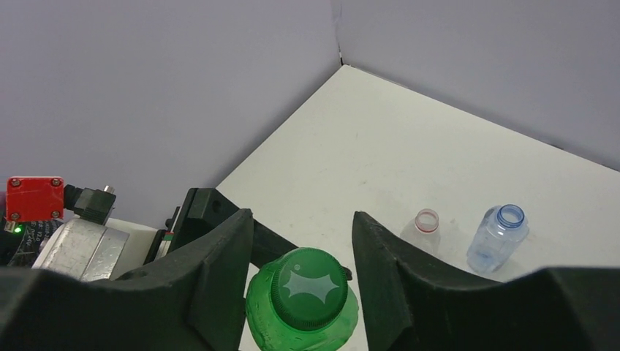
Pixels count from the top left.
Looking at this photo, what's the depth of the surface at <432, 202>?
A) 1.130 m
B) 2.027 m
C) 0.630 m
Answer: C
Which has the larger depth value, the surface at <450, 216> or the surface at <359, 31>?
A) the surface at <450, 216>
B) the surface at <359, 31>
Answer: B
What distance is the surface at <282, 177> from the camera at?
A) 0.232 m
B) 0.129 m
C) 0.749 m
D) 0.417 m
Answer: C
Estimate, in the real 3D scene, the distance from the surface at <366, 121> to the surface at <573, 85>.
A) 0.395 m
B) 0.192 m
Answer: A
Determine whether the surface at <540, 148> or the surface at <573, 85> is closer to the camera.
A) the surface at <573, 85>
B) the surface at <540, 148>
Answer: A
